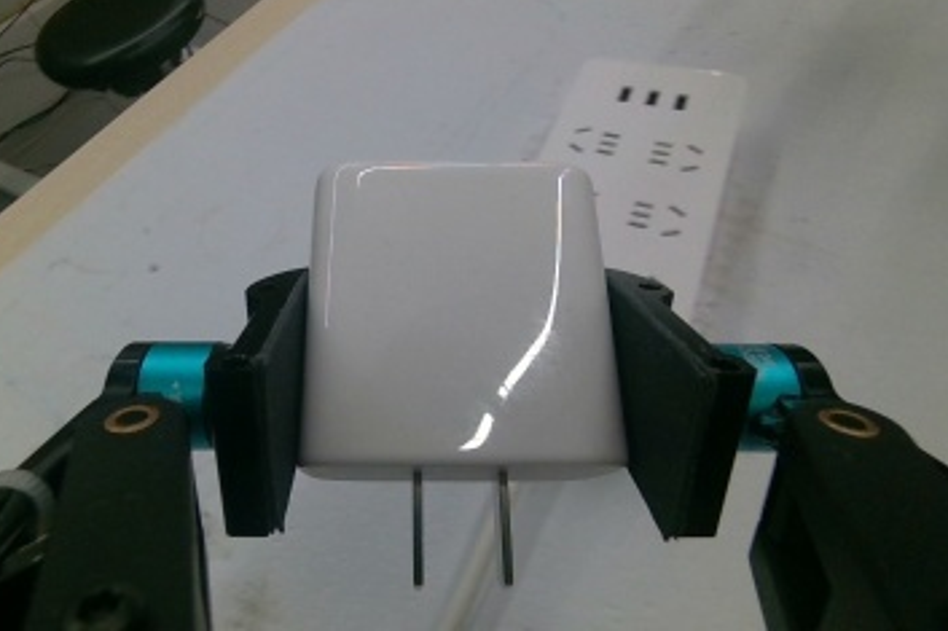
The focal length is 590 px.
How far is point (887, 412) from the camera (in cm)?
22.6
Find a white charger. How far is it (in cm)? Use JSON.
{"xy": [460, 374], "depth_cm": 8.3}
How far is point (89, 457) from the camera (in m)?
0.062
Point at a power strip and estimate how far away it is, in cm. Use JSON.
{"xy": [643, 130], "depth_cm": 29.4}
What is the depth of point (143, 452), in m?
0.064
